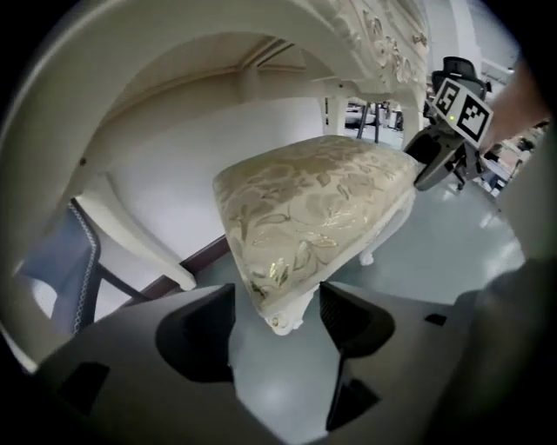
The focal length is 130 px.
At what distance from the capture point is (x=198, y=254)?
0.464m

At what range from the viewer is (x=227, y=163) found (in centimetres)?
41.0

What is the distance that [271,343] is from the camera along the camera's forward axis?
309 mm

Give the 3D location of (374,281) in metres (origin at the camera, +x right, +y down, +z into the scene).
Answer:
(0.338, 0.208, 0.378)

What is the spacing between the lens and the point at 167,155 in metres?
0.283

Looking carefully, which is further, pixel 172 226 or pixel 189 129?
pixel 172 226

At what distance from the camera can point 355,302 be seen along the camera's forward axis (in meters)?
0.055

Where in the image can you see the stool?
[314, 200]

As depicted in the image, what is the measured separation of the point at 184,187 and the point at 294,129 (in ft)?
1.606

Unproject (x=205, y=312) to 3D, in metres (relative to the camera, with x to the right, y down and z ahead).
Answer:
(-0.035, 0.044, 0.052)

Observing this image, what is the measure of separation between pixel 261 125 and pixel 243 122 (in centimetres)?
7.2

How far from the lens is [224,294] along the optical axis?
6.9 centimetres

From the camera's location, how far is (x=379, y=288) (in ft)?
1.169

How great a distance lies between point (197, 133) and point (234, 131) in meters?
0.118

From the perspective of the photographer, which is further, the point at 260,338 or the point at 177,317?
the point at 260,338

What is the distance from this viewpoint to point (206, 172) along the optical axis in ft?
1.249

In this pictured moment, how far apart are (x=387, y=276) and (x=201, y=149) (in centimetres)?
76.1

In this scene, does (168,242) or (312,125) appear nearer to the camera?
(168,242)
